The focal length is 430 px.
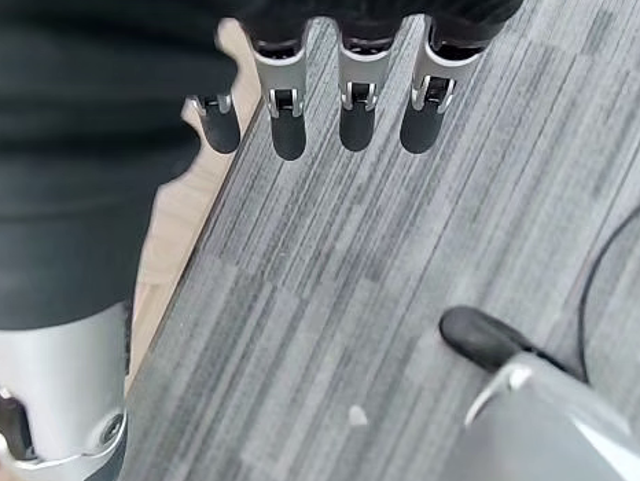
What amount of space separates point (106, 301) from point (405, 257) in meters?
0.586

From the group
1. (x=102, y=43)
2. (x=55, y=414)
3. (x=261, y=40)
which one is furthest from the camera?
(x=261, y=40)

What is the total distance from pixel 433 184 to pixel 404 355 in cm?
24.2

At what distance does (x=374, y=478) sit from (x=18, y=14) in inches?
26.34

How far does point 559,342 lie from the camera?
595 mm

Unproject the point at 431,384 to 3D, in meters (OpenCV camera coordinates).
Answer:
(0.149, 0.194, 0.607)

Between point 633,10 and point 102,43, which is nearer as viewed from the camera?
point 102,43

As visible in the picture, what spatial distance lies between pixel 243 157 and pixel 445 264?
0.338m

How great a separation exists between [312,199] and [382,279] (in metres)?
0.155

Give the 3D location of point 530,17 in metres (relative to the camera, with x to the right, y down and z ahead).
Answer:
(0.290, -0.310, 0.649)

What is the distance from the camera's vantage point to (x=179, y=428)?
639 mm

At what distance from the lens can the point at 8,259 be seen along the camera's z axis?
0.051 metres

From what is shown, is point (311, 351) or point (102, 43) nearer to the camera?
point (102, 43)

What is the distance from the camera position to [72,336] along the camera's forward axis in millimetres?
61

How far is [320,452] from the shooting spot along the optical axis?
613 mm

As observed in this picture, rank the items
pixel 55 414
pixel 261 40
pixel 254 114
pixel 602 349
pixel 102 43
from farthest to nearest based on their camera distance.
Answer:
pixel 254 114 → pixel 602 349 → pixel 261 40 → pixel 55 414 → pixel 102 43

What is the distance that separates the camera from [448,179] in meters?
0.635

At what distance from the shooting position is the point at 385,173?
2.121 feet

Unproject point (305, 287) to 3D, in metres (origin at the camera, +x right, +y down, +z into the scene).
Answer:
(-0.022, 0.070, 0.641)

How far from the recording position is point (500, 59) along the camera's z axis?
0.643 m

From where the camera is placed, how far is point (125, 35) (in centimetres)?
4.8

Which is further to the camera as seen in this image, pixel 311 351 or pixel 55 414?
pixel 311 351

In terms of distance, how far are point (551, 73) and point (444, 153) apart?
0.566 ft
